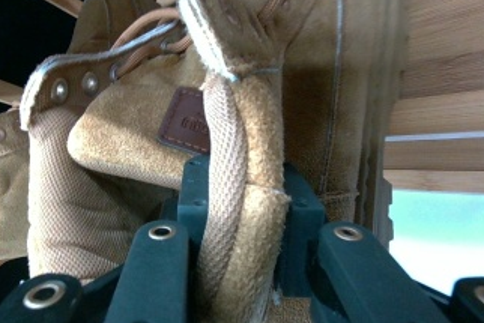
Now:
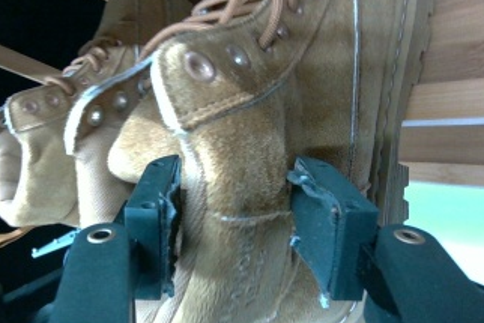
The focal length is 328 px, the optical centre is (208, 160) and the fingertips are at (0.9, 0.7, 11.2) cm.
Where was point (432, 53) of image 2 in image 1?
[409, 68]
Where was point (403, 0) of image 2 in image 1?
[384, 17]
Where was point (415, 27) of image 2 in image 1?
[396, 44]
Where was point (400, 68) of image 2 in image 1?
[384, 78]
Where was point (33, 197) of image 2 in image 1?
[3, 230]
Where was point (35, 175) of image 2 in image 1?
[4, 206]
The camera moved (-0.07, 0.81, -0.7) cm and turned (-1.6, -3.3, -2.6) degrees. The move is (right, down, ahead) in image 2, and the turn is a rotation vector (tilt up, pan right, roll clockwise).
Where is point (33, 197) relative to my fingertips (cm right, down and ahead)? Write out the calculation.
Match in image 1: (3, 230)
Lens distortion: small
With the camera's turn undone = (3, 230) rotated by (1.6, 3.3, 2.6) degrees = (27, 210)
Parallax in y = 210 − 197 = 13 px
Pixels from centre = 210 − 160 = 50 px
Depth = (focal length × move down − pixels from centre × move ahead) / parallax = (328 × 0.81 − 50 × (-0.7)) / 13 = (265.68 − (-35)) / 13 = 300.68 / 13 = 23.1 cm
Right of the camera = (x − centre x) × depth / focal length = (33 − 208) × 23.1 / 328 = -12.3 cm
Down from the camera = (y − centre y) × depth / focal length = (197 − 160) × 23.1 / 328 = 2.6 cm
From the fingertips = (right, down, depth) − fingertips = (-12.3, 2.6, 23.1) − (0.9, 0.7, 11.2) = (-13.2, 1.9, 11.9) cm
Is that point where the fingertips would close? no
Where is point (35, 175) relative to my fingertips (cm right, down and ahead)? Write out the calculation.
Match in image 1: (4, 206)
Lens distortion: small, but the shift is too small to rely on once the turn is undone
Estimated depth ≈ 23.3 cm
Right of the camera = (x − centre x) × depth / focal length = (35 − 208) × 23.3 / 328 = -12.3 cm
Down from the camera = (y − centre y) × depth / focal length = (175 − 160) × 23.3 / 328 = 1.1 cm
From the fingertips = (right, down, depth) − fingertips = (-12.3, 1.1, 23.3) − (0.9, 0.7, 11.2) = (-13.2, 0.4, 12.1) cm
Is that point where the fingertips would close? no
